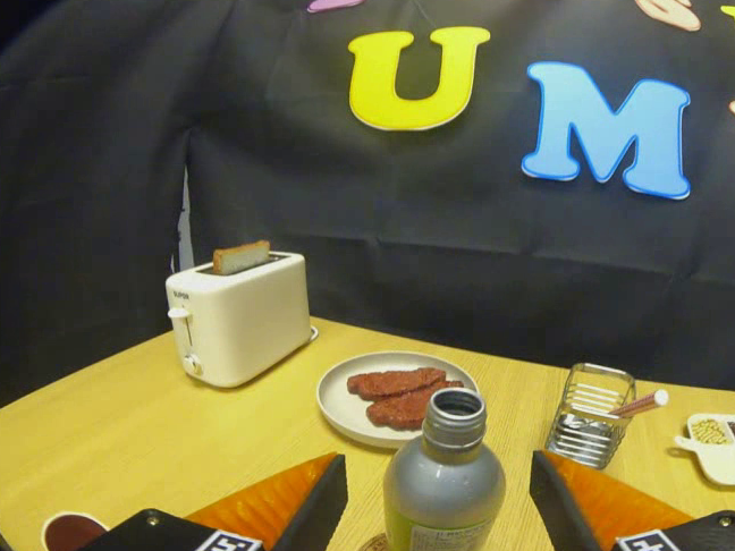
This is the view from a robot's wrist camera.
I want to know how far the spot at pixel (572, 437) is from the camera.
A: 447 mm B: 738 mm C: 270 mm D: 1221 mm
C
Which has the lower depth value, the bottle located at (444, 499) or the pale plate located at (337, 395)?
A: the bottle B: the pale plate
A
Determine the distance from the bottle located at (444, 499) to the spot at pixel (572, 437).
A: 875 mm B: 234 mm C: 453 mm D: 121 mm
B
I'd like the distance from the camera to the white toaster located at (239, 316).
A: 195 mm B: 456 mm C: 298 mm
B
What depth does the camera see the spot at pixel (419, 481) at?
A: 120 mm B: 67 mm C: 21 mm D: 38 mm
A
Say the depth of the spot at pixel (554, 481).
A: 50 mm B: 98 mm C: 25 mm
B
